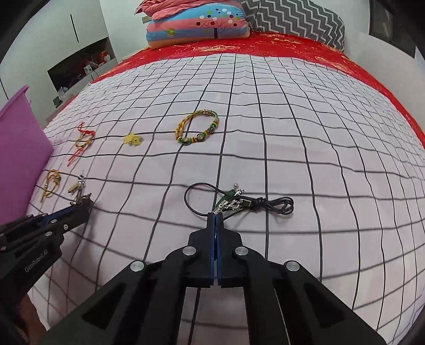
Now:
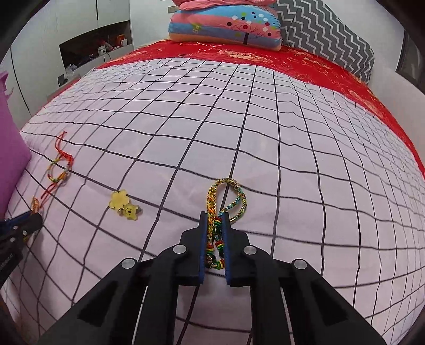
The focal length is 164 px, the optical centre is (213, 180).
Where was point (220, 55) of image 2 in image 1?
[193, 52]
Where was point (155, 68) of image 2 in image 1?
[142, 72]
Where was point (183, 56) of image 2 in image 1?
[163, 58]
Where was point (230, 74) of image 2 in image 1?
[200, 64]
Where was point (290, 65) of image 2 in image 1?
[256, 47]
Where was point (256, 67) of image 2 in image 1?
[222, 54]
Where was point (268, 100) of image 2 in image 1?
[228, 74]
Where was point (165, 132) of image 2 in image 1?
[156, 103]
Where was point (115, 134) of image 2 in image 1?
[123, 113]
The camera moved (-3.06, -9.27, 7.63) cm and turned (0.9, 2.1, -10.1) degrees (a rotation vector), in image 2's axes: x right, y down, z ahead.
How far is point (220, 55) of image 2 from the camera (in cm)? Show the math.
Match in image 1: (193, 52)
Lens distortion: too large to triangulate
Depth ≈ 44.6 cm
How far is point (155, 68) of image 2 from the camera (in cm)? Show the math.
Match in image 1: (142, 72)
Lens distortion: too large to triangulate
Depth ≈ 32.3 cm
